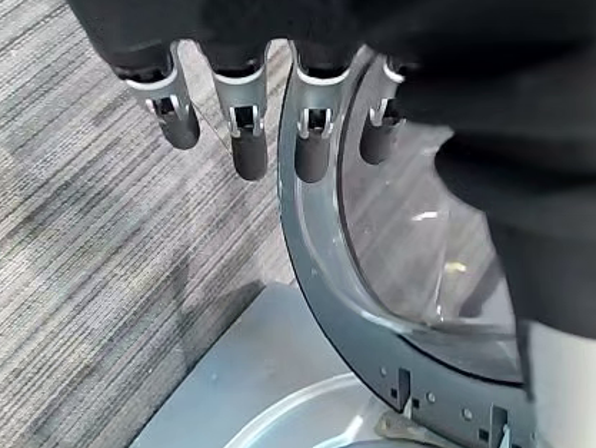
nearer to lens (pixel <476, 232> / pixel <175, 138>):
Pixel <175, 138>
closer one (pixel <236, 245>, pixel <267, 438>):
Pixel <267, 438>
depth to pixel <230, 266>:
66 centimeters
distance from camera to pixel <179, 10>:
7 centimeters
pixel <140, 397> observed depth:
59 centimeters
pixel <175, 138> → pixel <267, 438> length:
37 centimeters
pixel <179, 10> → pixel <236, 245> length:
60 centimeters
